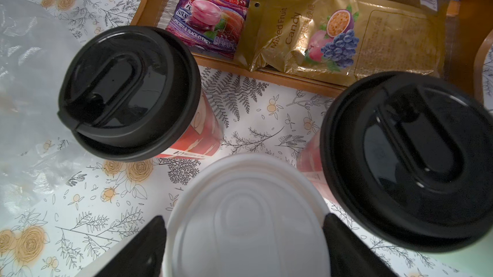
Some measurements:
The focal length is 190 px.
Query: As the image shows it, is the white lid left or right of the cup?
a) right b) left
Result: a)
Query: With a forward move of 0.02m, do the fingertips end up short of where they'd be level with the cup?
a) Yes b) No
Result: a)
Query: On the screen, which way vertically is the cup from the white lid? Up or down?
a) down b) up
Result: b)
